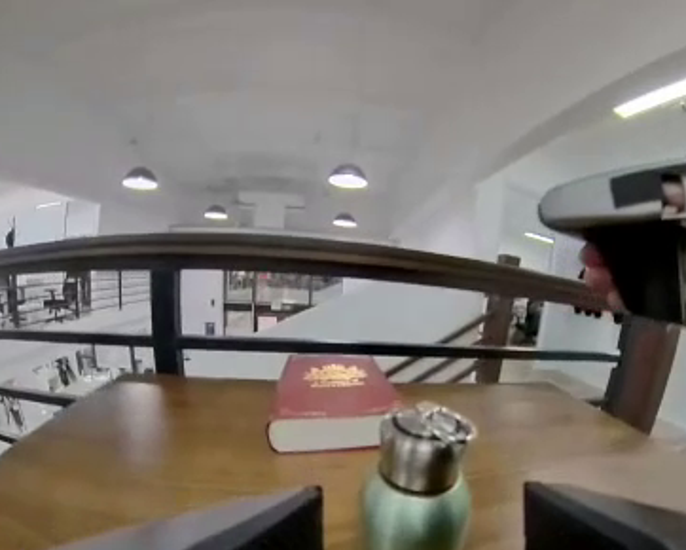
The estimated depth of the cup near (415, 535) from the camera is 10.2 cm.
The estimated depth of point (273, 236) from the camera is 61.2 cm.
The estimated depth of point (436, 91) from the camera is 324.7 cm.
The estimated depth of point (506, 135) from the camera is 200.8 cm.
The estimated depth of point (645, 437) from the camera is 24.8 cm.
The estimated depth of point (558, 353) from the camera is 66.3 cm.
